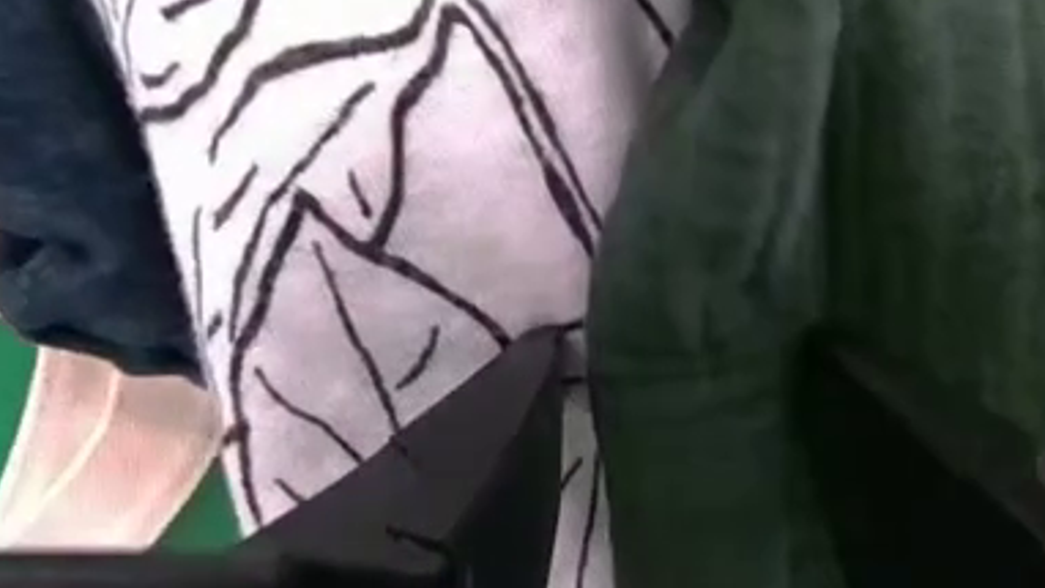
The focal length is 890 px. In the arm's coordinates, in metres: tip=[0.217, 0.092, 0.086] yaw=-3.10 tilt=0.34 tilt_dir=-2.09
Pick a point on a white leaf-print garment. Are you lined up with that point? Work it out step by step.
White leaf-print garment: pixel (362, 94)
Where the gripper would land: (685, 378)
Error right in the image ~ -0.038 m
Error up in the image ~ 0.034 m
Image right, in the arm's axes = (cos(yaw), sin(yaw)) = (cos(-3.10), sin(-3.10)) = (-0.999, -0.042)
Image up, in the arm's axes = (-sin(yaw), cos(yaw)) = (0.042, -0.999)
Move = error right * image right + error up * image up = -0.038 * (-0.999, -0.042) + 0.034 * (0.042, -0.999) = (0.039, -0.032) m
Target = tip + move = (0.217, 0.092) + (0.039, -0.032) = (0.256, 0.060) m
Length of the move = sqrt(0.039**2 + (-0.032)**2) = 0.050 m
Lined up (within 0.02 m)? 0.050 >= 0.02, so no
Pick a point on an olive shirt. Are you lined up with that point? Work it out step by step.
Olive shirt: pixel (701, 285)
Where the gripper would land: (685, 378)
Error right in the image ~ -0.002 m
Error up in the image ~ 0.013 m
Image right, in the arm's axes = (cos(yaw), sin(yaw)) = (cos(-3.10), sin(-3.10)) = (-0.999, -0.042)
Image up, in the arm's axes = (-sin(yaw), cos(yaw)) = (0.042, -0.999)
Move = error right * image right + error up * image up = -0.002 * (-0.999, -0.042) + 0.013 * (0.042, -0.999) = (0.003, -0.013) m
Target = tip + move = (0.217, 0.092) + (0.003, -0.013) = (0.220, 0.079) m
Length of the move = sqrt(0.003**2 + (-0.013)**2) = 0.013 m
Lined up (within 0.02 m)? 0.013 < 0.02, so yes
